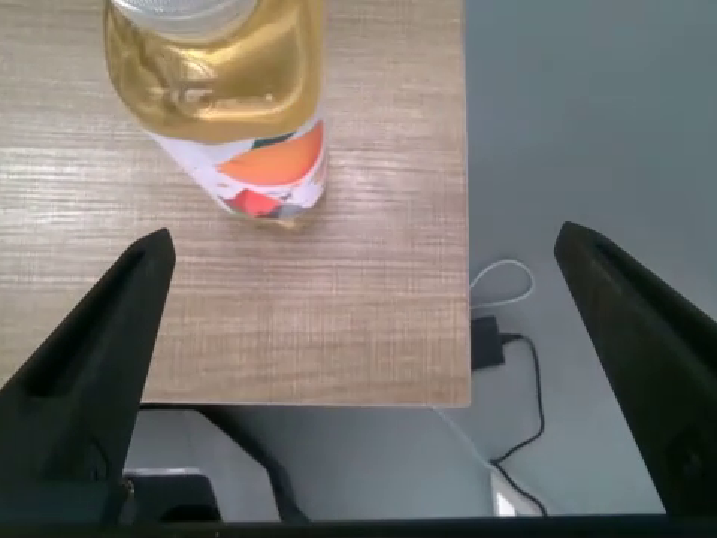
distance camera to pixel (42, 302) (cm)	26
pixel (401, 232) camera range (cm)	27
pixel (302, 65) depth (cm)	12
pixel (613, 502) depth from viewpoint (cm)	100
depth to pixel (501, 443) (cm)	100
pixel (30, 175) observed depth (cm)	27
pixel (377, 148) distance to camera (cm)	28
